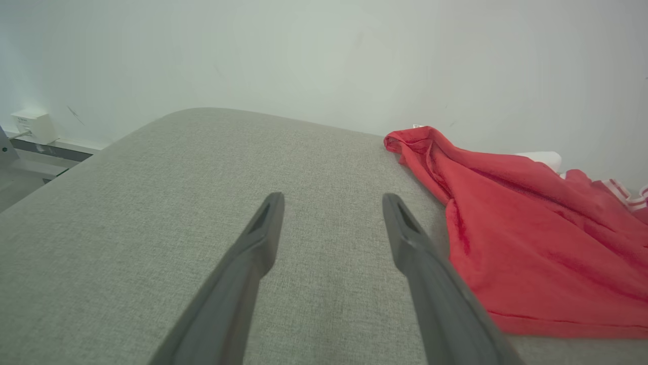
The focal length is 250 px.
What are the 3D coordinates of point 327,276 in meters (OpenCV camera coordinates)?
(0.002, 0.065, 0.192)

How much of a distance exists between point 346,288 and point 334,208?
85 millimetres

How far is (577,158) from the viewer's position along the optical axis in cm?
61.2

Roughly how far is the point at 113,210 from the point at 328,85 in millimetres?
493

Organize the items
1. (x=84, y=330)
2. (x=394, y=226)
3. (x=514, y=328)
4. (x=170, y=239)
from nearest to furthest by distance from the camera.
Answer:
(x=394, y=226) → (x=84, y=330) → (x=514, y=328) → (x=170, y=239)

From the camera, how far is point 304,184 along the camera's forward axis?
27.2cm

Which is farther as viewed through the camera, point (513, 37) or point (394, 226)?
point (513, 37)

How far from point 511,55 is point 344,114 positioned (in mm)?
377

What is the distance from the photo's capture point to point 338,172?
30.0cm

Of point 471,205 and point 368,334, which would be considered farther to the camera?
point 471,205

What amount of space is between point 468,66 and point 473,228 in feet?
1.57

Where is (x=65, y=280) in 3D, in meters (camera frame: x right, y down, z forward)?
(-0.186, 0.063, 0.166)

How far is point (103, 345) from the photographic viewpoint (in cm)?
14.2

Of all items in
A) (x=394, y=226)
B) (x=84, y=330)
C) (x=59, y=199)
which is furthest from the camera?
(x=59, y=199)

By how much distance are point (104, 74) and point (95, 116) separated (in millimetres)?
140

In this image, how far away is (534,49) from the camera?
1.646 feet

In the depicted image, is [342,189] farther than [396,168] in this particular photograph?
No

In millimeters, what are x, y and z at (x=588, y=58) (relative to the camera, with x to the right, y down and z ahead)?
(565, -289, 497)

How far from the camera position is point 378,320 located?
0.566 ft

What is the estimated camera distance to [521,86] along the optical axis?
1.777 ft

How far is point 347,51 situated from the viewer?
538 mm

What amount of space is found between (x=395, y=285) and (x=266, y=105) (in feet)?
1.82

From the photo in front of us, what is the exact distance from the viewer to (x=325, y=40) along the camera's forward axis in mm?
531
